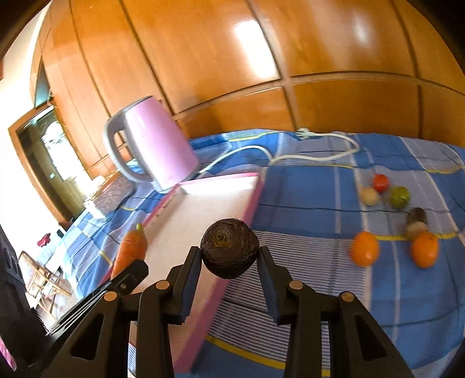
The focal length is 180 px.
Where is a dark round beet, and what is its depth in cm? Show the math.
Position in the image: (230, 247)
Edge pixels: (207, 268), (249, 228)
Apparent size = √((249 − 207)² + (268 − 228)²) = 58 px
Real size ≈ 4.0 cm
Depth = focal length × real size ÷ apparent size = 180 × 4.0 ÷ 58 = 12.4 cm
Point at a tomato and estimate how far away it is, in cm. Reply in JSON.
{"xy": [381, 182], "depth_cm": 19.5}
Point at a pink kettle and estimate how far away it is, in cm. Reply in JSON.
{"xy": [154, 145], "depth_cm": 37.0}
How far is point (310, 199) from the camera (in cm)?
24.9
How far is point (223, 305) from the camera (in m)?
0.168
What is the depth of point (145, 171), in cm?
40.0
